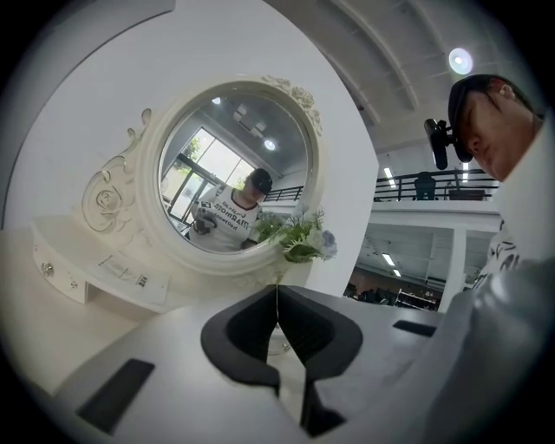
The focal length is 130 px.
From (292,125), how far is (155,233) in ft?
1.814

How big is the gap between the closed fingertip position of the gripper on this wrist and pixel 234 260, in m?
0.254

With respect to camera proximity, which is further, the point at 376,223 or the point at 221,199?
the point at 376,223

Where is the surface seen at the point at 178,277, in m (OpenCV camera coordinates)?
(-0.245, 0.138, 0.267)

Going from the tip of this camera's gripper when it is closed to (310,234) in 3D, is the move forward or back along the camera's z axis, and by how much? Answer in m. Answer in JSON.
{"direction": "forward", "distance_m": 0.169}

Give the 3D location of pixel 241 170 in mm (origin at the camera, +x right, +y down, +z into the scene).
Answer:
(-104, -153, 367)

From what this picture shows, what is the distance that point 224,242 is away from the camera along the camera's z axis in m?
0.344

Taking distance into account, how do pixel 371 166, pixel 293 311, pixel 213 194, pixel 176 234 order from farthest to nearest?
pixel 371 166 → pixel 213 194 → pixel 176 234 → pixel 293 311

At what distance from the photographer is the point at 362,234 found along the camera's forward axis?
0.759 meters

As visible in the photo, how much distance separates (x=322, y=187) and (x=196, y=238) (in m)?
0.438

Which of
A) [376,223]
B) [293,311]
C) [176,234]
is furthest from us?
[376,223]

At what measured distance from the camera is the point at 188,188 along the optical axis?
0.292 m

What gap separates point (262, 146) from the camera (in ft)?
1.293

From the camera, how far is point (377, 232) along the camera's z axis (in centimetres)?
287.3

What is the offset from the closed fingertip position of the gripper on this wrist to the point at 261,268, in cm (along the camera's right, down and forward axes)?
(-5.2, 8.4, 26.1)

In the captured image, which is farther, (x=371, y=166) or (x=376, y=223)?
(x=376, y=223)

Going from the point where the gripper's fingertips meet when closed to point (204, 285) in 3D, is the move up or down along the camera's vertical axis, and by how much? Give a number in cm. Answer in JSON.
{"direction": "down", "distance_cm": 11.6}

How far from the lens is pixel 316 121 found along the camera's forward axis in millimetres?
414

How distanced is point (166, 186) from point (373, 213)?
338.3 cm

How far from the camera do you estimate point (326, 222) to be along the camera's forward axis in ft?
1.725

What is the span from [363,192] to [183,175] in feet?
2.964

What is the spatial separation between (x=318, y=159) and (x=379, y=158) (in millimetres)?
5091

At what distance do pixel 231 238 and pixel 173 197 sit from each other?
0.186 meters

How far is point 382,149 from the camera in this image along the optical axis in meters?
3.215

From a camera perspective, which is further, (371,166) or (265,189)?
(371,166)

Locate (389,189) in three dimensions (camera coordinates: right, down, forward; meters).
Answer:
(2.915, -0.835, 2.705)

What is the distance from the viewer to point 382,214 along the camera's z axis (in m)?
2.376
